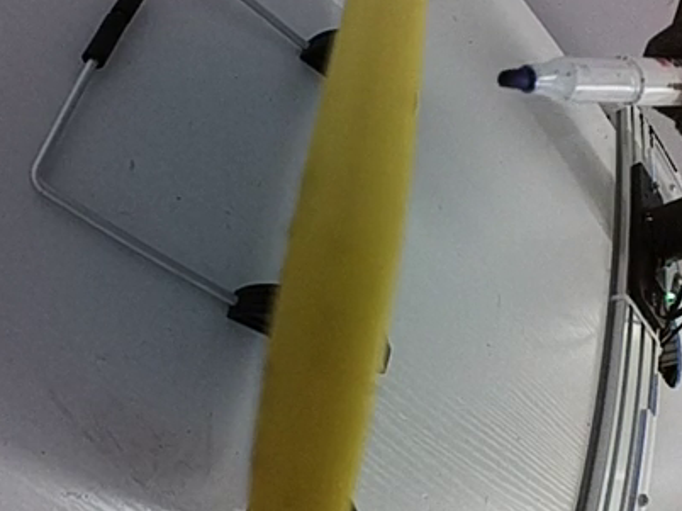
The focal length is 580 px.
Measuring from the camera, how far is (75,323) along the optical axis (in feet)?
0.649

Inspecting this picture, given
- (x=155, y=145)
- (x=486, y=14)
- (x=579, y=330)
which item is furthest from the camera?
(x=486, y=14)

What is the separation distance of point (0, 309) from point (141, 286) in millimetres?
58

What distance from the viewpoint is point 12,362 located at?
17.9 cm

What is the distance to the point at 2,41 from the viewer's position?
20.1 cm

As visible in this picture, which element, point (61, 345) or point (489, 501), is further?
point (489, 501)

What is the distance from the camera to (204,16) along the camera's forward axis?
27.6 cm

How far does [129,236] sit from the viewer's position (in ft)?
0.723

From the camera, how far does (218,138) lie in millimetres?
263

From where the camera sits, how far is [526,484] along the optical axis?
34.6 centimetres

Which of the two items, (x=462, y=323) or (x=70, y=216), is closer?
(x=70, y=216)

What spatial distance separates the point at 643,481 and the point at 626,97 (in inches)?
17.75

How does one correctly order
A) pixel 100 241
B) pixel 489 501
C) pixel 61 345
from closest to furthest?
pixel 61 345, pixel 100 241, pixel 489 501

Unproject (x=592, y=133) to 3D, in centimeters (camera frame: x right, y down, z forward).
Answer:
(27.9, -13.0, 58.7)

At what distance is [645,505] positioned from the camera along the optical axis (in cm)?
42.1

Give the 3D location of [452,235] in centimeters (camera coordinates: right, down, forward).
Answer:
(7.0, -1.2, 35.8)

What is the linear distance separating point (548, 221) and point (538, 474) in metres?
0.202

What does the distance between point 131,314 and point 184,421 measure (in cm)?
4.7

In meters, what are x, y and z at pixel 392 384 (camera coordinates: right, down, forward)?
(0.027, 0.066, 0.291)

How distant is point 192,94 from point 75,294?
0.371 ft

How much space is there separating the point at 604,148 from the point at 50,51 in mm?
572

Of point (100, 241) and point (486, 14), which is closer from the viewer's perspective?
point (100, 241)

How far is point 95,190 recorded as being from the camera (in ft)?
0.710
